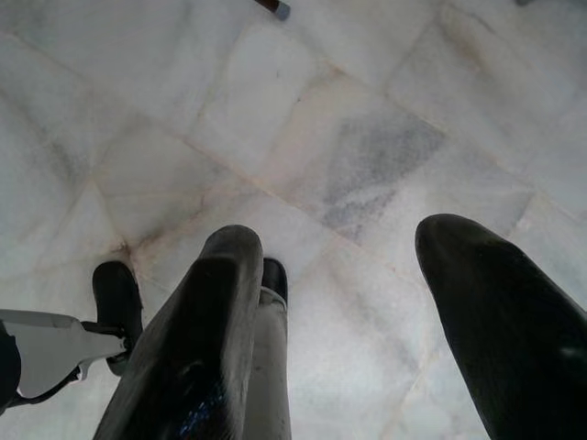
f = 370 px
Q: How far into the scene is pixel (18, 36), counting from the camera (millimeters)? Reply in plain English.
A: Looks like 673 mm.
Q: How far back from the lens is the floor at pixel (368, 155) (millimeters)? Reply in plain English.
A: Somewhere near 652 mm.
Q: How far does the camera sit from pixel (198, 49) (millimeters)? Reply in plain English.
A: Estimated at 665 mm.
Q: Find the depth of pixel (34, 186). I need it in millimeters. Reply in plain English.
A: Maybe 661 mm.
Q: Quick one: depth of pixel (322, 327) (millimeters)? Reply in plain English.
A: I'd estimate 645 mm.
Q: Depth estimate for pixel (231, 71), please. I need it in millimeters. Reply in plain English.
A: The camera is 663 mm from pixel (231, 71).
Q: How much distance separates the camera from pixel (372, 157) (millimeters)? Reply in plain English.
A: That's 652 mm.
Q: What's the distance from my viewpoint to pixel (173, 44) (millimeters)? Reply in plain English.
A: 667 mm or so.
